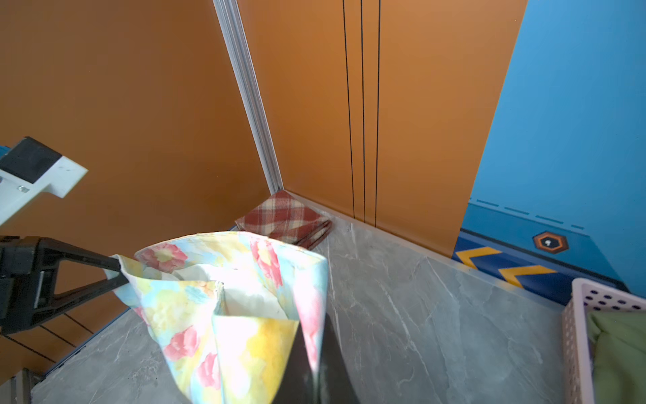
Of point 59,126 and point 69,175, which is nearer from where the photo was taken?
point 69,175

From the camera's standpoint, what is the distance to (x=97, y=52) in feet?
1.471

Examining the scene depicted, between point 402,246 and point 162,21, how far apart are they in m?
0.753

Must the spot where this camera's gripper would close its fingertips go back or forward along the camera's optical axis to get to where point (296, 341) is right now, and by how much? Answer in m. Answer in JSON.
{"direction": "back", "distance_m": 0.018}

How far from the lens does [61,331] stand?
0.516 m

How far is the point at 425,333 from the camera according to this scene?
0.422 metres

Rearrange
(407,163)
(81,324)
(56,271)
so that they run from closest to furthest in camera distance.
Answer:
(56,271) < (407,163) < (81,324)

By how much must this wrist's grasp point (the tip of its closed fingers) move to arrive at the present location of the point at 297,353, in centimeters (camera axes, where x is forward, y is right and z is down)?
(-2.3, -0.5, -0.4)

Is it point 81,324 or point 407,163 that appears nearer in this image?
point 407,163

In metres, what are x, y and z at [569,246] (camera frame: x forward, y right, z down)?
(0.390, 0.438, 0.082)

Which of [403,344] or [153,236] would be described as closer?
[403,344]

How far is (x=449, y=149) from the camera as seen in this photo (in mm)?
434

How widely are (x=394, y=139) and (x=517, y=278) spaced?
1.235 feet

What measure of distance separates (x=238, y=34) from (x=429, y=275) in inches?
29.50

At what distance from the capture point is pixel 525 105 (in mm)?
335

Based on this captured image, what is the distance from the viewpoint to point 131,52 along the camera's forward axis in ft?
1.597

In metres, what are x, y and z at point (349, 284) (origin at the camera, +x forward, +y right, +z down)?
(0.520, 0.078, 0.192)

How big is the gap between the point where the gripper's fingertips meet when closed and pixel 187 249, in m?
0.209

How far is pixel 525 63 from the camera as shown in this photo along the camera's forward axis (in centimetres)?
31.3

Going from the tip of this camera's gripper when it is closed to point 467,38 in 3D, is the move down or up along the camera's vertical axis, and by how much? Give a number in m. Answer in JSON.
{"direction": "up", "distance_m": 0.271}

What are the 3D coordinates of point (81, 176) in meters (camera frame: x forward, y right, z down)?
(0.218, -0.226, -0.017)

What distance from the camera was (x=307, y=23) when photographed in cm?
48.5

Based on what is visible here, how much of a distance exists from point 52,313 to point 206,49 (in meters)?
0.603

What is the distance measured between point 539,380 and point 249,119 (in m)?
0.844

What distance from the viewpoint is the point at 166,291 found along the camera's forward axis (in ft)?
0.625

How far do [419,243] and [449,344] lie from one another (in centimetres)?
24.0

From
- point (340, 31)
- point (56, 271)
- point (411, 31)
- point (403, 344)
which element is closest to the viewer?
point (56, 271)
